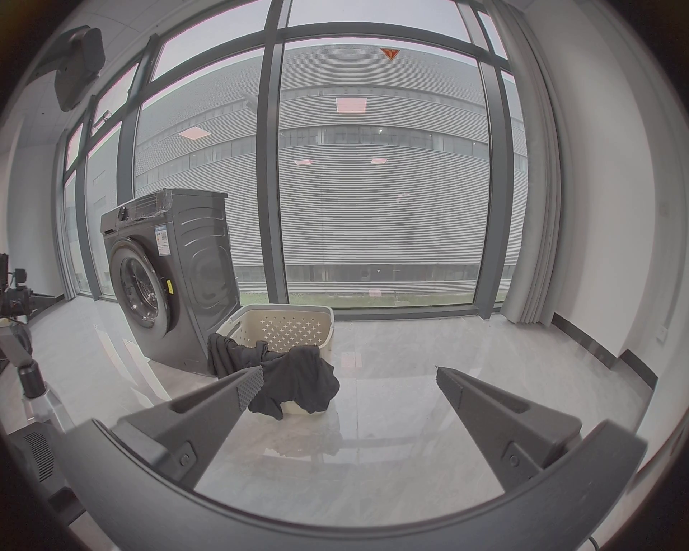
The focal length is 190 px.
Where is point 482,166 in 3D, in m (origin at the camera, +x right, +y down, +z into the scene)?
(0.935, -0.743, 0.965)

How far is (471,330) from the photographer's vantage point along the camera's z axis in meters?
1.053

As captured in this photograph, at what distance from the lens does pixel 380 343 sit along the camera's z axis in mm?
1003

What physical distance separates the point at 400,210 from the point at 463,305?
877 mm

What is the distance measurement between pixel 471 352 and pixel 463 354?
60mm

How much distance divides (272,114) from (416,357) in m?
1.544

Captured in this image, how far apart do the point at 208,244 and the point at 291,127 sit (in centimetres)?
82.7

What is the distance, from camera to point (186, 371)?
0.682m

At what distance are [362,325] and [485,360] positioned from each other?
0.747 meters

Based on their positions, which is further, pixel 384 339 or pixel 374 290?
pixel 374 290

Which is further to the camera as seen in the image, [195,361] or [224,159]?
[224,159]

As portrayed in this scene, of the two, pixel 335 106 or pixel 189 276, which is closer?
pixel 189 276

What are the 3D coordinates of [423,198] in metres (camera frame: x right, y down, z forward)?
(0.489, -0.484, 1.052)

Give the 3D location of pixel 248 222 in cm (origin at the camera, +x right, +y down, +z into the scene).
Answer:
(-62.0, -34.5, 109.4)

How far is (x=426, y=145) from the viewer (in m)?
0.939

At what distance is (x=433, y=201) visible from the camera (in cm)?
105.6

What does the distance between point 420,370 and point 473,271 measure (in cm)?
87.8

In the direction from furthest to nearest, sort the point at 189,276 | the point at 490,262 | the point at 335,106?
the point at 490,262 > the point at 335,106 > the point at 189,276

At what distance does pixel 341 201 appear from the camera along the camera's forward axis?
1064 mm

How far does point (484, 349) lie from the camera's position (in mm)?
862

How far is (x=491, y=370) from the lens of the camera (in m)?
0.714

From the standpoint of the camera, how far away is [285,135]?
918mm

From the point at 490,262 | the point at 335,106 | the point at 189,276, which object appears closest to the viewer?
the point at 189,276
